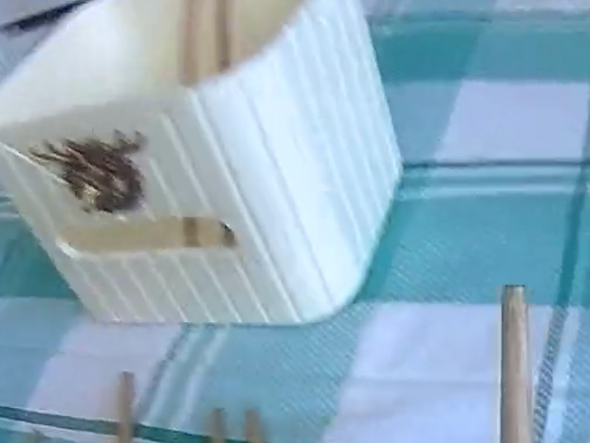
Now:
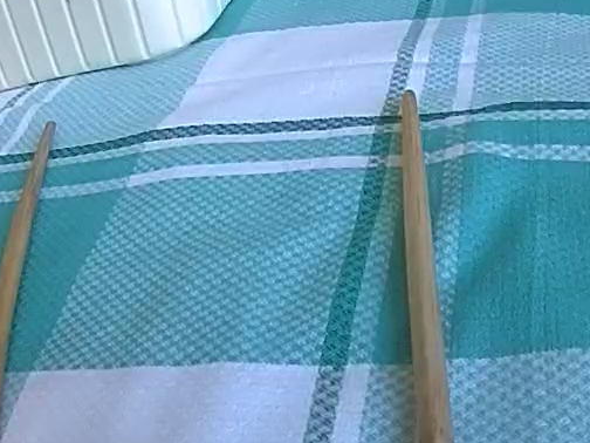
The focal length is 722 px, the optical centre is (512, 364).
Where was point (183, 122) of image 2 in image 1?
[345, 441]
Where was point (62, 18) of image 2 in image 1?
[212, 283]
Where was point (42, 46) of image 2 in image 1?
[195, 300]
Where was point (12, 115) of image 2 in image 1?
[177, 372]
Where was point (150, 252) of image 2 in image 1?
out of view
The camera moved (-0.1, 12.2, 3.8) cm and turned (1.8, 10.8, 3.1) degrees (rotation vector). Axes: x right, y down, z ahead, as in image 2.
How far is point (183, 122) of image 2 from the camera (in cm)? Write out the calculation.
Match in image 1: (345, 441)
Lens distortion: too large to triangulate
Depth ≈ 21.3 cm
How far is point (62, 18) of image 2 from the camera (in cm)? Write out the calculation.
Match in image 1: (212, 283)
Lens distortion: too large to triangulate
Depth ≈ 22.3 cm
